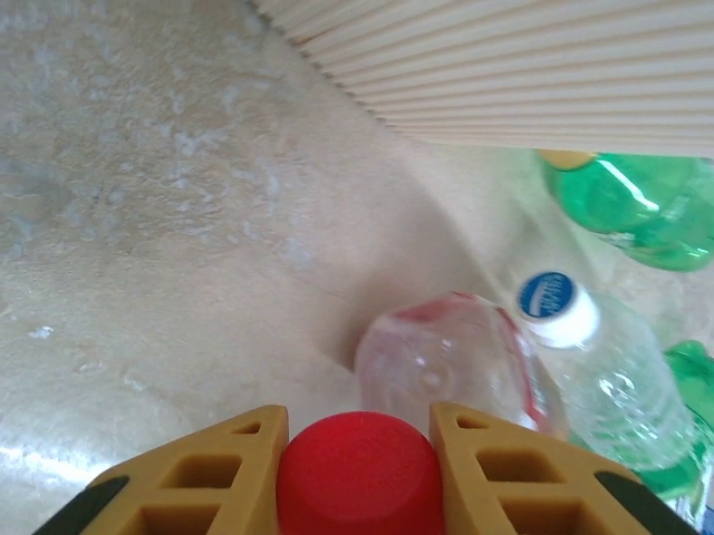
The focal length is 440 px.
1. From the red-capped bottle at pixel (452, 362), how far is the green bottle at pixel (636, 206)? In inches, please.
4.8 inches.
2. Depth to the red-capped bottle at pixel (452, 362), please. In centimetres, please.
14.2 centimetres.
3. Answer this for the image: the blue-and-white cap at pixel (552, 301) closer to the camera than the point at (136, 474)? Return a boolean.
False
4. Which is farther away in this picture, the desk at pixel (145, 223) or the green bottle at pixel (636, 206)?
The green bottle.
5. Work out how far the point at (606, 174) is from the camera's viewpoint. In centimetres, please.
18.7 centimetres.
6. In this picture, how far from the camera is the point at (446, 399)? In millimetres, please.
139 millimetres.
